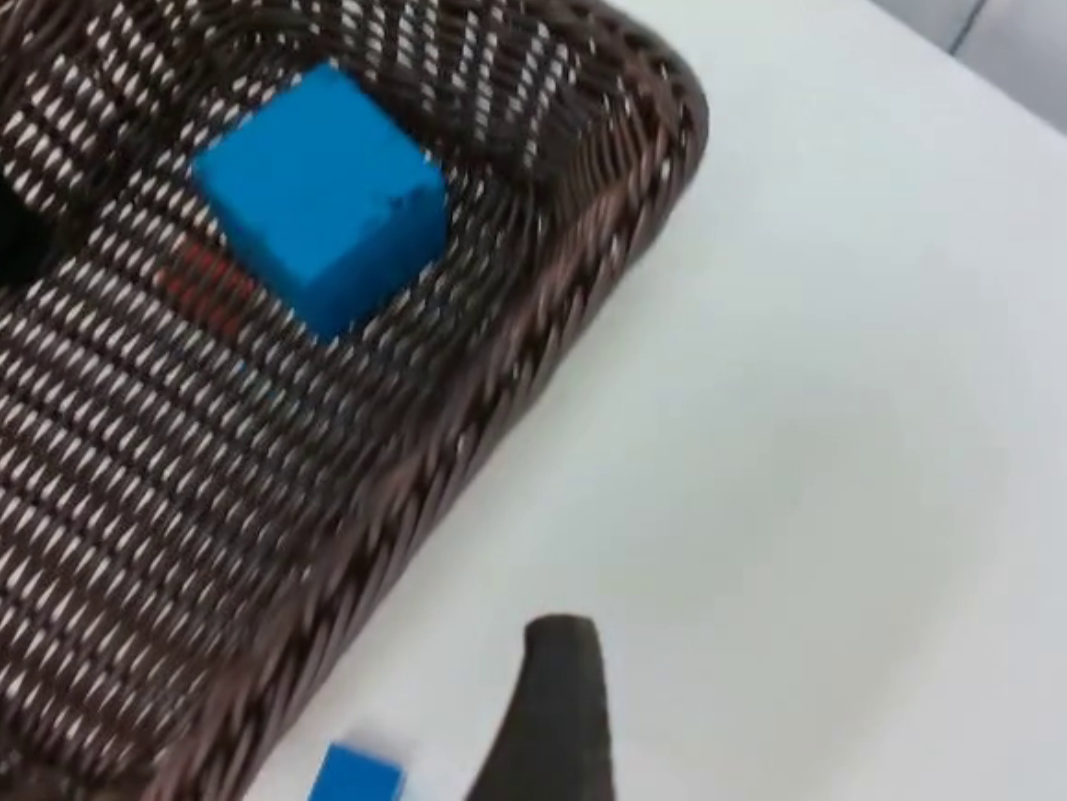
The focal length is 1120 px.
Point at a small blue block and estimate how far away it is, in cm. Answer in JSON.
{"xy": [350, 774], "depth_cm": 40.4}
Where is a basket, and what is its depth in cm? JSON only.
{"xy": [160, 496], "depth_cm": 45.4}
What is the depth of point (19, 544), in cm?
44.8
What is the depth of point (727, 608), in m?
0.46
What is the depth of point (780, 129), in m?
0.56
